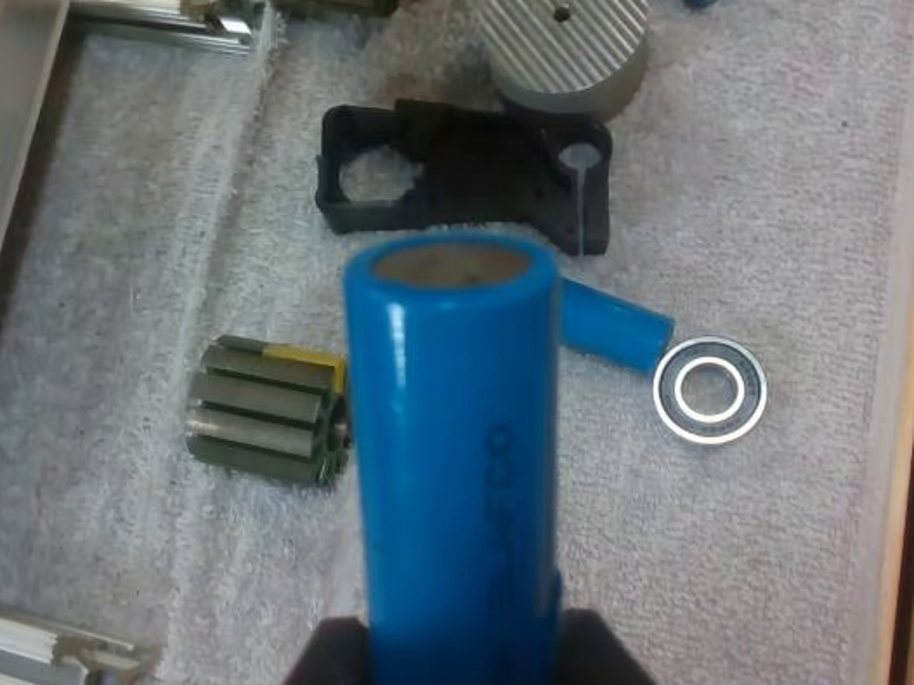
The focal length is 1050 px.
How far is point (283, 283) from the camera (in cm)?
33.3
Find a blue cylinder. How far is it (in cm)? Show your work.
Position in the image: (604, 326)
Edges: (600, 354), (620, 301)
Apparent span = sqrt((620 - 600)^2 + (354 - 301)^2) = 57 px
True span ≈ 1.6 cm
Depth = focal length * true span / apparent span = 1050 * 1.6 / 57 = 29.5 cm
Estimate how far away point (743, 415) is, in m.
0.297
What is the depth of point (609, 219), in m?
0.312
